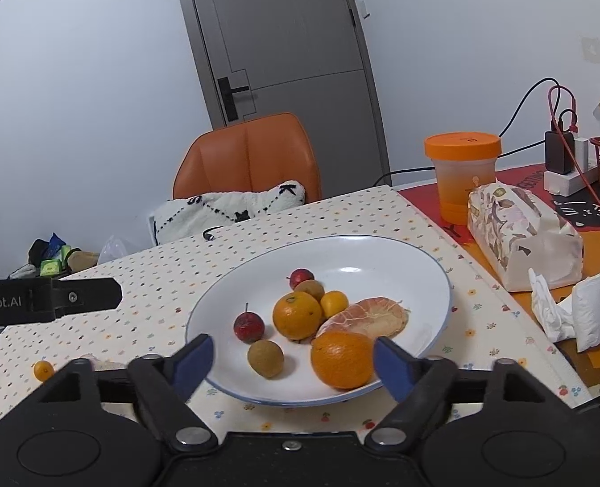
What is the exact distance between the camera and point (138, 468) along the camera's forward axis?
41 millimetres

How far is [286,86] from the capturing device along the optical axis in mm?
1581

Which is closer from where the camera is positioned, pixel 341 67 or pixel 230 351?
pixel 230 351

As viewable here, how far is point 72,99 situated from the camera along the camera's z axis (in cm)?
140.3

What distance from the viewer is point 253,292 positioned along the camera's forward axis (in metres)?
0.312

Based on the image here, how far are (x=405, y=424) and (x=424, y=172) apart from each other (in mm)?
1474

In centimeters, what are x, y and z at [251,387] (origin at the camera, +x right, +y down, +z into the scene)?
(-3.2, 9.8, 21.0)

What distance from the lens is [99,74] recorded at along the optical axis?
4.558ft

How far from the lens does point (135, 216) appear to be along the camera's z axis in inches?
67.33

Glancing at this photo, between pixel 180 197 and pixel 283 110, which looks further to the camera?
pixel 283 110

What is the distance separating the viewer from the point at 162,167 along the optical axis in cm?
164.3

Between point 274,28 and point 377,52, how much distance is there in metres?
0.536

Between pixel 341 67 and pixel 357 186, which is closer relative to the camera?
pixel 341 67

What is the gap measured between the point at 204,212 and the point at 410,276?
0.731 meters

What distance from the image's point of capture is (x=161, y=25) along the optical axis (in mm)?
1357

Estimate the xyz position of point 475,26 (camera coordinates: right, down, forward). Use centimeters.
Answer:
(51.3, -64.3, 72.1)

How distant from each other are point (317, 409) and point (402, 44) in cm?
143.2

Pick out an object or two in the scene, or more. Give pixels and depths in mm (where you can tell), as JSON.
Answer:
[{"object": "small orange fruit", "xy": [44, 370]}, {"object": "peeled citrus", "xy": [365, 318], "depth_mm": 237}, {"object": "large orange", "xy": [343, 359], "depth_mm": 185}, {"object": "white plate", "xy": [372, 258], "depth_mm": 309}, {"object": "stemmed red fruit", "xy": [248, 326], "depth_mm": 259}, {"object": "brown fruit", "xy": [266, 358], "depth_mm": 220}]
